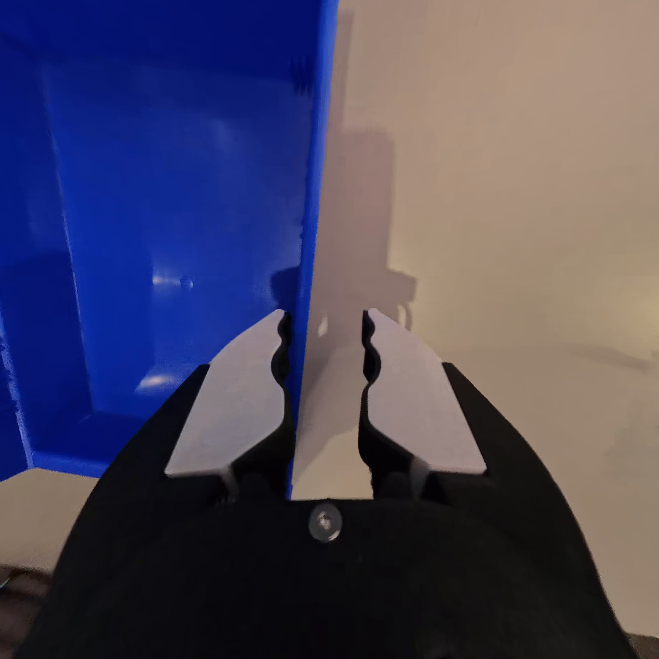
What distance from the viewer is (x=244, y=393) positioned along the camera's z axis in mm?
83

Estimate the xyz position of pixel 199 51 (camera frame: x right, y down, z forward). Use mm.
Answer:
(-74, -158, 157)

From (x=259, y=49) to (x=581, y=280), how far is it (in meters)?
0.25

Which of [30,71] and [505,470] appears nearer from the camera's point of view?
[505,470]

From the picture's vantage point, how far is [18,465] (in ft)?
0.66

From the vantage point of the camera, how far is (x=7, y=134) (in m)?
0.17

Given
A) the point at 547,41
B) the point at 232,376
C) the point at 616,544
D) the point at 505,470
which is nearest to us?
the point at 505,470

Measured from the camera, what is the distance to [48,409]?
0.697 feet

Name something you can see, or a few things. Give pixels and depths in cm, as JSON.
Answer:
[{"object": "tabletop", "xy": [517, 249], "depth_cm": 19.0}]

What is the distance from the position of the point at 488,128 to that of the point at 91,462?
0.36m

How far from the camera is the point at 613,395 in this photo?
0.21 metres

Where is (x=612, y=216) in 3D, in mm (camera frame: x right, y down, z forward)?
(184, -73, 179)

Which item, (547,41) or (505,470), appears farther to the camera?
(547,41)

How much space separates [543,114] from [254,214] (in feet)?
0.62

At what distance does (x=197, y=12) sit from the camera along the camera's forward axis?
132mm

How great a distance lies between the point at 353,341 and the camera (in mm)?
218

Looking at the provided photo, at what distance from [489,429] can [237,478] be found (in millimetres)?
64

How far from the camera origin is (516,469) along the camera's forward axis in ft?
0.21
